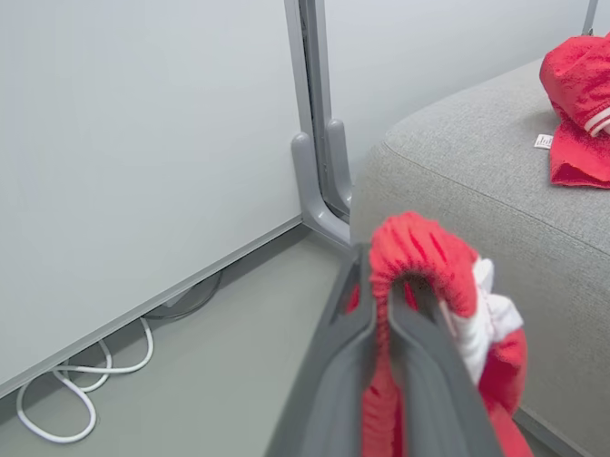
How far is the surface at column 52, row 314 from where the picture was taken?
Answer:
66.3 cm
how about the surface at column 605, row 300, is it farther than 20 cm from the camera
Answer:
yep
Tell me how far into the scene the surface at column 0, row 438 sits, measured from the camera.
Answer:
68.7 cm
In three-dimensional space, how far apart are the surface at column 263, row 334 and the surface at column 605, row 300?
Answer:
54.7 cm
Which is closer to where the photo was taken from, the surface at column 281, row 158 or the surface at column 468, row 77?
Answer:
the surface at column 281, row 158
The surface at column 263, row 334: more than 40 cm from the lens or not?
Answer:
yep
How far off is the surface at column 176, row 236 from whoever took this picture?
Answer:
73.0 cm
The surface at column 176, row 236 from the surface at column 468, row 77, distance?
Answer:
74.6 cm
